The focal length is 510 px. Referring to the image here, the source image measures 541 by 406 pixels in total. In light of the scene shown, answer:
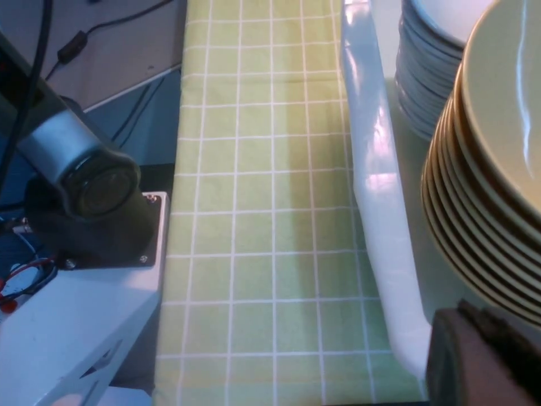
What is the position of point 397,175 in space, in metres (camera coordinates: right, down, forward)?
(0.090, -0.020, 0.362)

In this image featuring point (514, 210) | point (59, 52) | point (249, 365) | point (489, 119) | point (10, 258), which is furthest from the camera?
point (10, 258)

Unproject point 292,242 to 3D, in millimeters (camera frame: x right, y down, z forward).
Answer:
(21, 38, 490)

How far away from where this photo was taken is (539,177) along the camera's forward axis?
35.7 cm

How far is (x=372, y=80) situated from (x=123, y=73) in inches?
21.05

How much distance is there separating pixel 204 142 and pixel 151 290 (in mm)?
173

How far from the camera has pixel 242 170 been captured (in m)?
0.540

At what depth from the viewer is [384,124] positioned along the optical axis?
0.389 metres

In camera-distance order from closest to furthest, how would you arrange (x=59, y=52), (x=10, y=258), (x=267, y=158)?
(x=267, y=158) → (x=59, y=52) → (x=10, y=258)

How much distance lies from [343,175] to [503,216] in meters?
0.238

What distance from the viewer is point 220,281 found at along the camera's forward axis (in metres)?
0.474

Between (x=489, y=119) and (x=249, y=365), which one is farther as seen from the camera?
(x=249, y=365)

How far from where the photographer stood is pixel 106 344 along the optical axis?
494mm

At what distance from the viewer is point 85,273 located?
0.501m

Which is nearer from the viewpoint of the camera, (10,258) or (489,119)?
(489,119)

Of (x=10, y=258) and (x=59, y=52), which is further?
(x=10, y=258)

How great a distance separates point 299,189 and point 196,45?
0.253 metres

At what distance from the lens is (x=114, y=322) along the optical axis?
0.487 m

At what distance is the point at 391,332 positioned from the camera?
0.298 meters

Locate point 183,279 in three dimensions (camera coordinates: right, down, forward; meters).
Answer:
(-0.081, 0.072, 0.477)

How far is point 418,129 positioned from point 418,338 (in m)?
0.268

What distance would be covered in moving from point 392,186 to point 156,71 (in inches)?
22.75

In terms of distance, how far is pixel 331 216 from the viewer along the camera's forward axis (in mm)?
504
